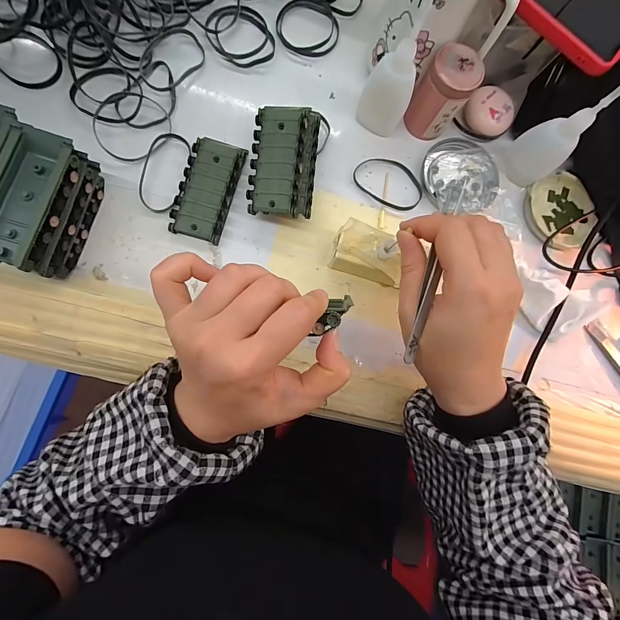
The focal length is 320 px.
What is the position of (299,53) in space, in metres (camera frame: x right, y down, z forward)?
(-0.011, -0.259, 0.322)

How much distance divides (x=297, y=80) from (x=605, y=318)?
39.3 centimetres

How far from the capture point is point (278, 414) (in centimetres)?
18.9

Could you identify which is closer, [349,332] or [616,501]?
[349,332]

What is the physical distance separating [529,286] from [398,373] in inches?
5.83

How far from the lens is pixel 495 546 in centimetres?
22.3

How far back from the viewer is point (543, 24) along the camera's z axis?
0.27 meters

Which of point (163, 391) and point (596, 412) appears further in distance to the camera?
point (596, 412)

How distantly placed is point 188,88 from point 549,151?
1.114 feet

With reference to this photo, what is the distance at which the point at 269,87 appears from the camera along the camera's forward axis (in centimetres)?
31.4

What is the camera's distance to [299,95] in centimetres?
31.9

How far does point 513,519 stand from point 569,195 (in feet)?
1.05

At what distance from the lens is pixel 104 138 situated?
28.0 centimetres

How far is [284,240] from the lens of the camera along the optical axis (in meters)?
0.30

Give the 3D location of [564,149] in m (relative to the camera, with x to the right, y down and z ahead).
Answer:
(0.226, -0.143, 0.283)

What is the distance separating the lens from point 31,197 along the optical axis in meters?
0.23

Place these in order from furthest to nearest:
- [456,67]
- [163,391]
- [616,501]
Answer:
[616,501]
[456,67]
[163,391]

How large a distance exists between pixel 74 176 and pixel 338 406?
0.914 ft

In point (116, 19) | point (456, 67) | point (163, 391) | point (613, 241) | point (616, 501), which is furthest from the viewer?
point (616, 501)

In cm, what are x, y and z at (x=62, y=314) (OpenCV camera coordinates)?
(-20.0, 0.4, 25.8)

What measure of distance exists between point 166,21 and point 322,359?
0.34 meters

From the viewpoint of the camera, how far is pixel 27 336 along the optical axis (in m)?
0.26
